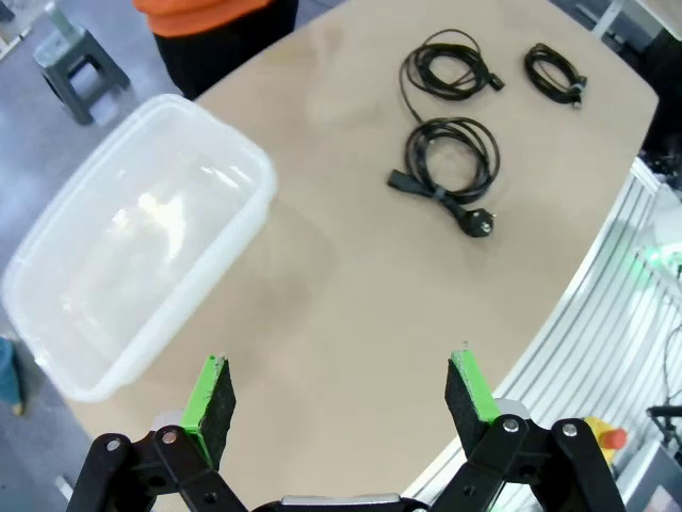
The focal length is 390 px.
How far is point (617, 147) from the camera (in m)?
0.553
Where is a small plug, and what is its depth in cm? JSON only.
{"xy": [476, 223], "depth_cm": 46.0}
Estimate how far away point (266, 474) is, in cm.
41.1
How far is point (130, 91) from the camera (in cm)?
160.5
